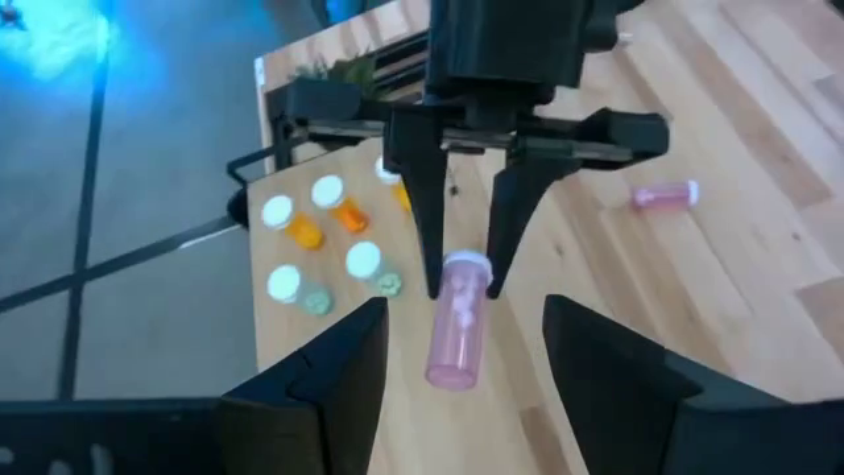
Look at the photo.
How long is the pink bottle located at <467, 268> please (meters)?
About 0.063 m, I think.
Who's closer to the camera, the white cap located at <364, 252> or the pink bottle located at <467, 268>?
Closer: the pink bottle
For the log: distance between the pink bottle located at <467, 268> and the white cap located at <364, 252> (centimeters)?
Somewhere around 11.9 cm.
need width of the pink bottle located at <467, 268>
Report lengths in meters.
Looks like 0.022 m.
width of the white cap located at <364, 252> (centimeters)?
That'd be about 2.5 cm.
